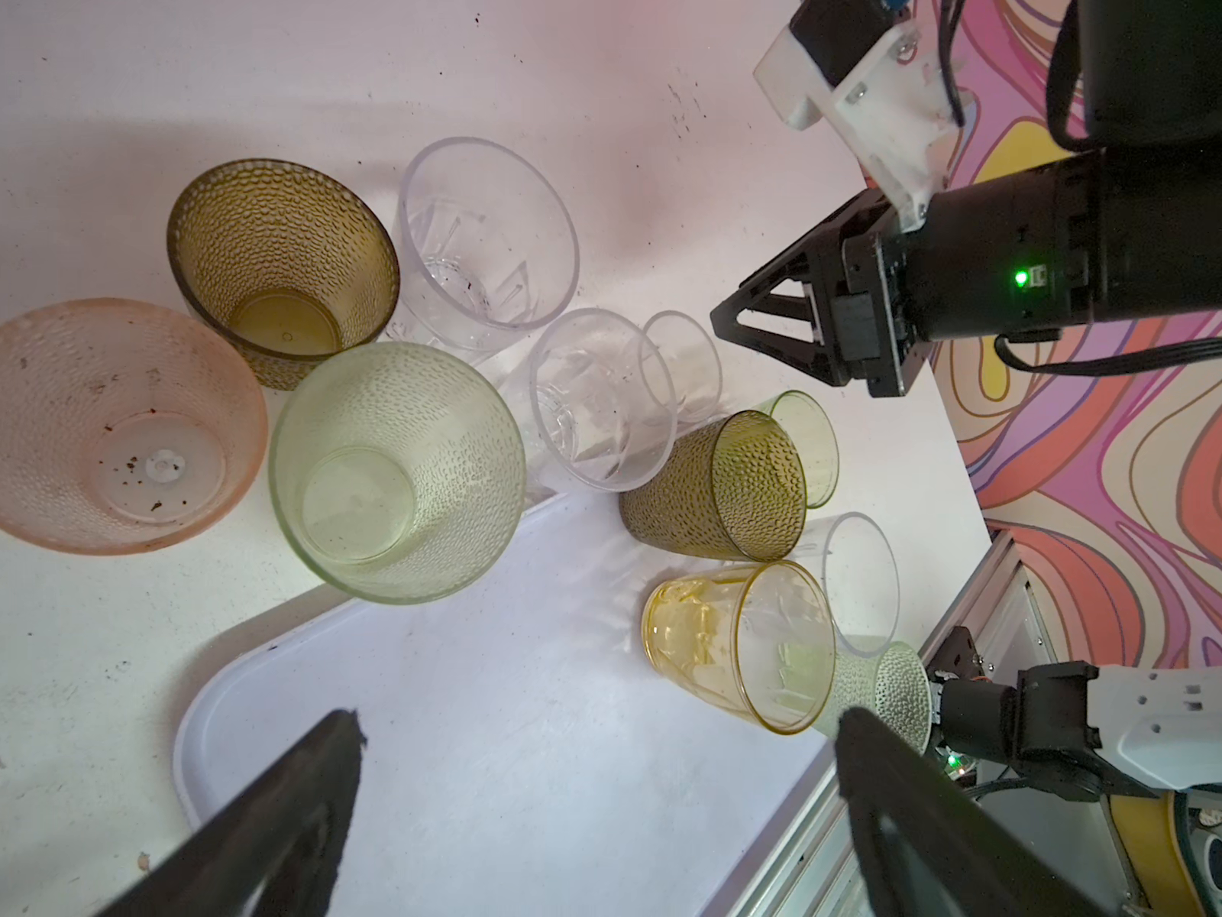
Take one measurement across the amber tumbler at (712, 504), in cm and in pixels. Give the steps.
Physical size ≈ 6.8 cm
Opposite edges: (711, 558), (715, 421)
Apparent size = sqrt((715 - 711)^2 + (558 - 421)^2) = 137 px
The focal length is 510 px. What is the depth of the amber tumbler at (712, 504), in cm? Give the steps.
Depth = focal length * physical size / apparent size = 510 * 6.8 / 137 = 25.3 cm
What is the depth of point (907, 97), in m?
0.192
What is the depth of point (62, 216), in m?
0.215
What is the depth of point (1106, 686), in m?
0.365
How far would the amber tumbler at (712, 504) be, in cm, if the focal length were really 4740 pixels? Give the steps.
Depth = focal length * physical size / apparent size = 4740 * 6.8 / 137 = 235.3 cm
